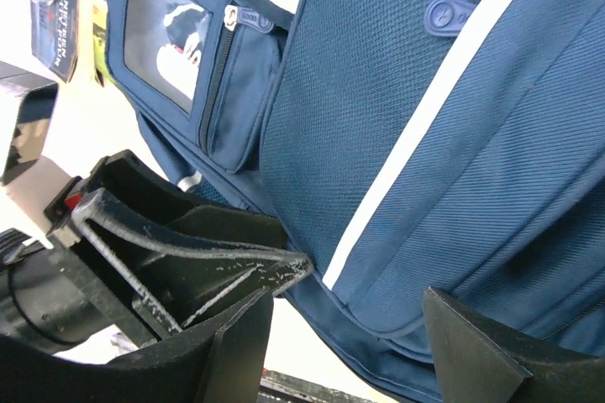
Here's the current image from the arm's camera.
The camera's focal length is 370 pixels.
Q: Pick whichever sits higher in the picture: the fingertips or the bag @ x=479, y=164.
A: The bag @ x=479, y=164
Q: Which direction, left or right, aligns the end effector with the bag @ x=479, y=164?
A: Right
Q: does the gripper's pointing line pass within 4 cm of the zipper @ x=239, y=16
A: No
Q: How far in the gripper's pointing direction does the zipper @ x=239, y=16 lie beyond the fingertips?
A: 160 mm
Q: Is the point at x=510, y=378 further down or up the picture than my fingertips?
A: Down
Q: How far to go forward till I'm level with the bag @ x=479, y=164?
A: 29 mm
